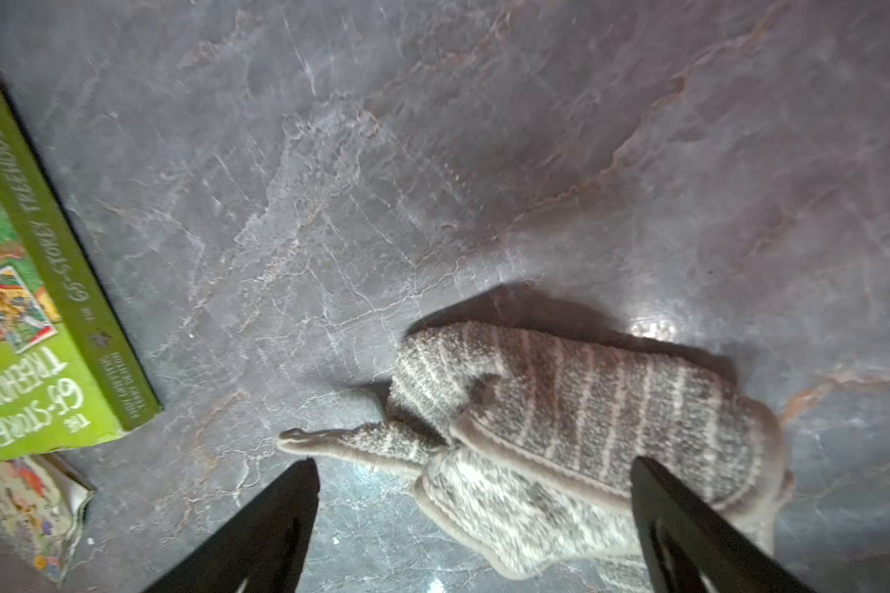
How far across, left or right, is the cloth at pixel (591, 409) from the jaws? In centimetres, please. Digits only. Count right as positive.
4.6
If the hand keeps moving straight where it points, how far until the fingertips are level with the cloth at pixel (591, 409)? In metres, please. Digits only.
0.034
